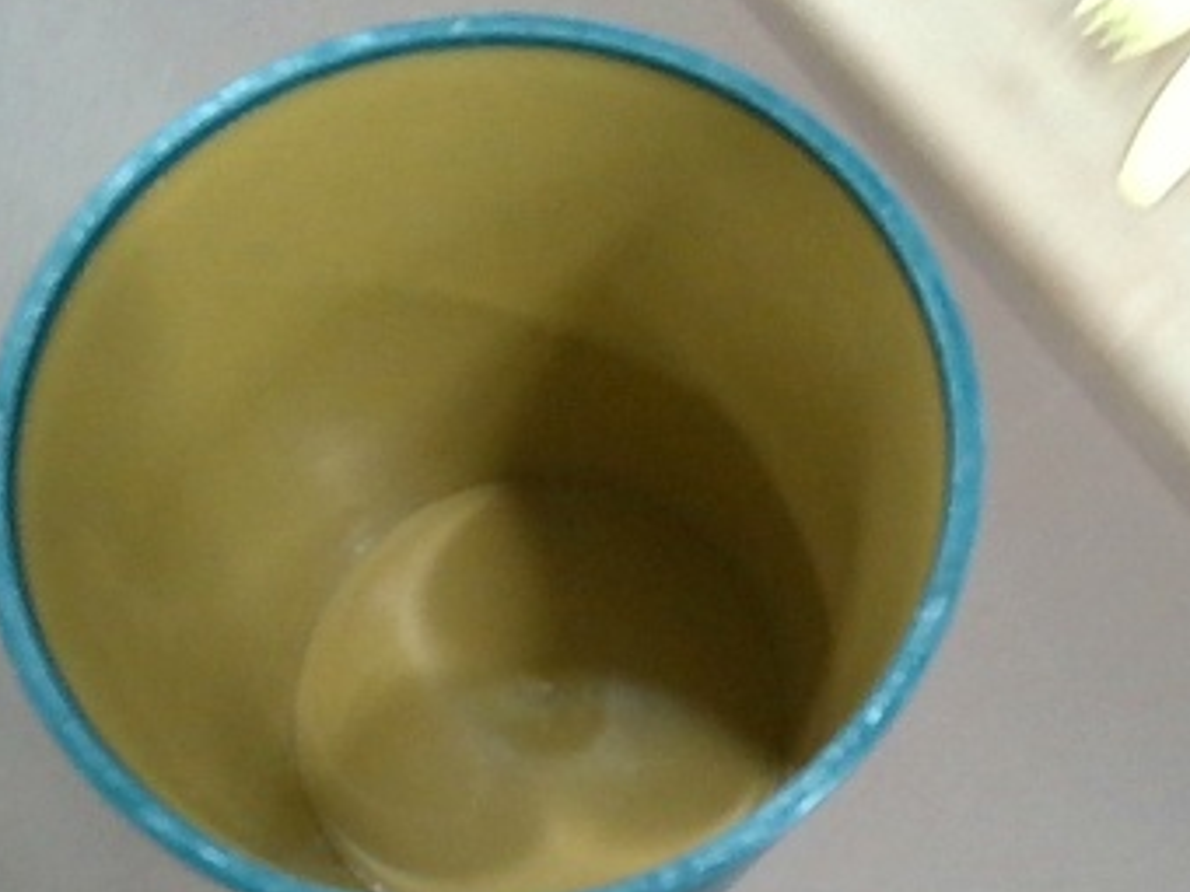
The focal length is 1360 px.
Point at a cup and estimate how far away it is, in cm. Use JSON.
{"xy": [477, 477], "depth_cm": 17.8}
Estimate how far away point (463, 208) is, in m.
0.14
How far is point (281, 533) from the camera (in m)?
0.16
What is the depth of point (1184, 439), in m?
0.33
